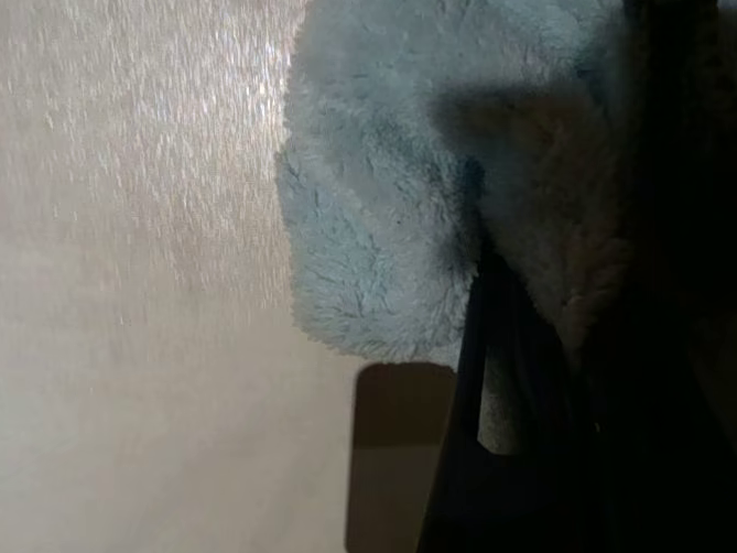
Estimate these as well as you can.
How far into the scene is point (496, 45), counting from the camera? In centimeters, please. Answer in JSON. -> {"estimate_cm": 11.8}
Point to the cloth, then give the depth in centimeters. Answer in JSON. -> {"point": [413, 142], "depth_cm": 12.5}
